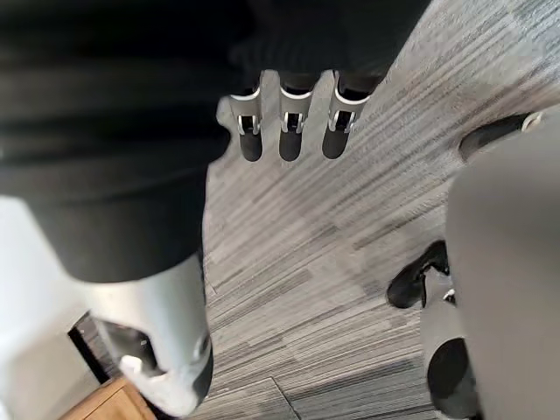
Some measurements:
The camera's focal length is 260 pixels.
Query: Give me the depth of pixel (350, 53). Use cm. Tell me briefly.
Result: About 6.8 centimeters.
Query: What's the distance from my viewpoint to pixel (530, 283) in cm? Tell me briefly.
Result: The camera is 13.7 centimeters from pixel (530, 283).
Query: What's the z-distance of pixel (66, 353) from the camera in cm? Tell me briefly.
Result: 111.7 centimeters.
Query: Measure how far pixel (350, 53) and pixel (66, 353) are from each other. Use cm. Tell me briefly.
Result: 151.1 centimeters or so.
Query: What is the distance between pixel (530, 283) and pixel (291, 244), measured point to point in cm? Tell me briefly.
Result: Around 54.8 centimeters, point to point.
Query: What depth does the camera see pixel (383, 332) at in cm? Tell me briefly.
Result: It's 63.2 centimeters away.
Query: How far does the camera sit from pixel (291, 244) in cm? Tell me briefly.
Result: Roughly 67.8 centimeters from the viewpoint.
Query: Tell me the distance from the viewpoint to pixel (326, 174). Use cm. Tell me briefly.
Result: Maybe 59.4 centimeters.
